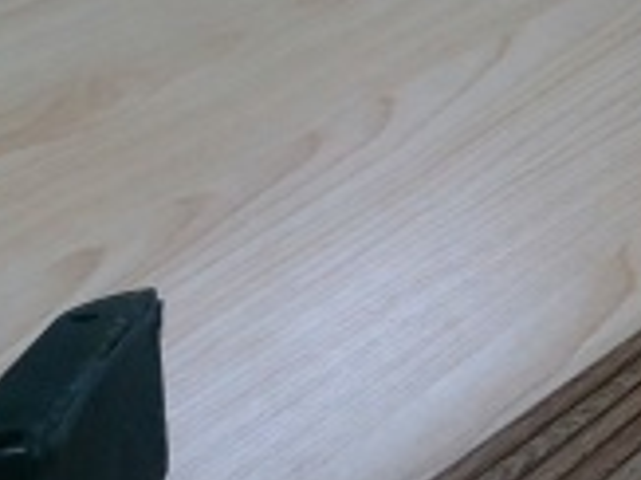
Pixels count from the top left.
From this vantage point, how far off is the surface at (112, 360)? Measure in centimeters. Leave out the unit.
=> 8.4
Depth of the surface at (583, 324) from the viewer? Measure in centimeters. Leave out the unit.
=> 25.1
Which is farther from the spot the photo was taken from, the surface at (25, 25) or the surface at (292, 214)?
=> surface at (25, 25)
